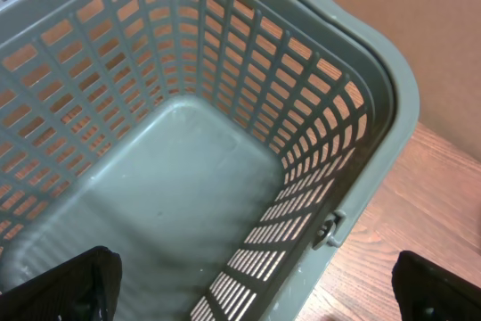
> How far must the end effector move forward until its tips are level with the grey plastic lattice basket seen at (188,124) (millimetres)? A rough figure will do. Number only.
377
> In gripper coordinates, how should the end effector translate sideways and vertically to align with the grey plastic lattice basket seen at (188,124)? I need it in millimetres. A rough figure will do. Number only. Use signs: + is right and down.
(-107, 81)
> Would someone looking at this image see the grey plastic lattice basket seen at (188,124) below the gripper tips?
no
